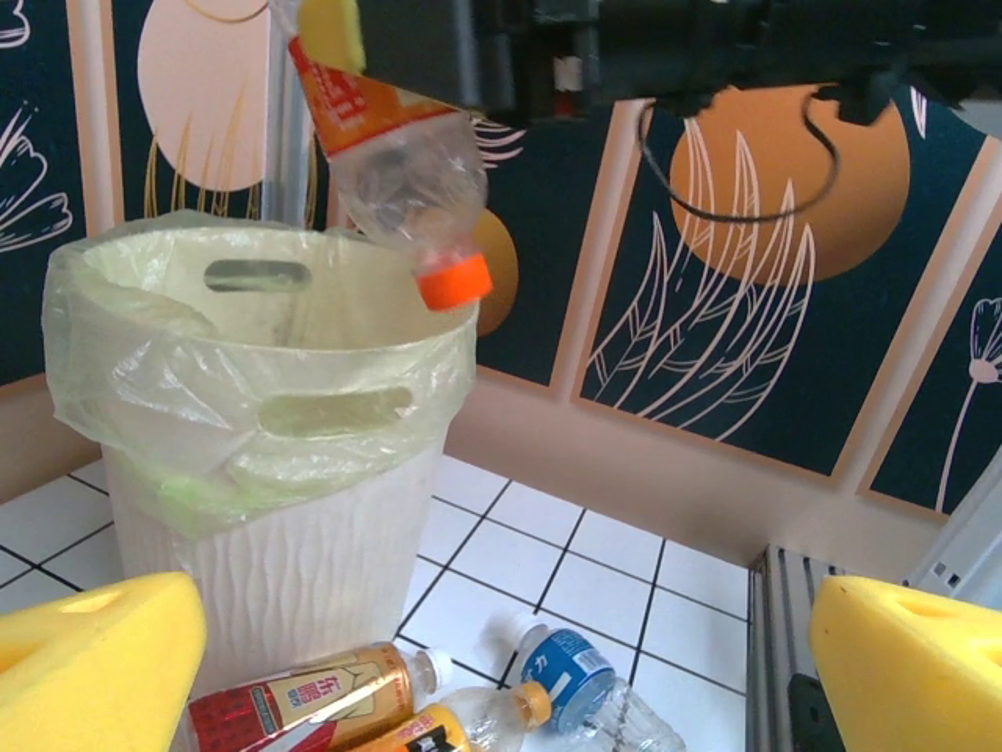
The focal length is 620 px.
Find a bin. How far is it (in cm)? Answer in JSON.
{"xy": [266, 379], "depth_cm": 32.0}
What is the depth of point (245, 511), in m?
0.353
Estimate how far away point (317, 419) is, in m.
0.343
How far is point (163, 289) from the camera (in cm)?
47.1
